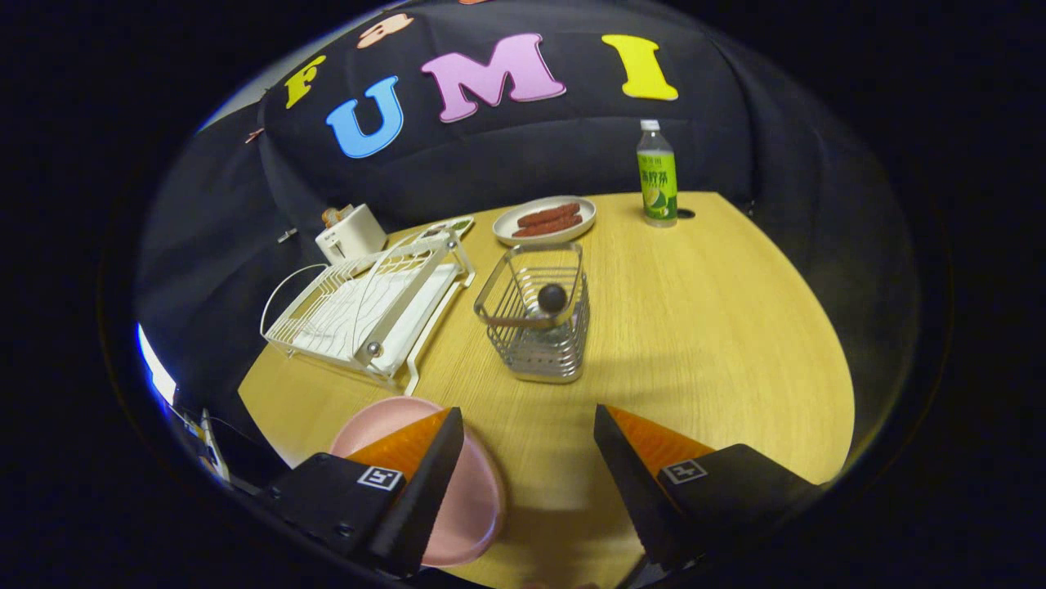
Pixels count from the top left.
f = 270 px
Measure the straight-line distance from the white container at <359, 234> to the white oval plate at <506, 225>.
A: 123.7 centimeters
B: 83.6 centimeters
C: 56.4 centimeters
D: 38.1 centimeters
D
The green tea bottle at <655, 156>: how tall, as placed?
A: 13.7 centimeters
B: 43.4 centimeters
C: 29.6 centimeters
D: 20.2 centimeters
D
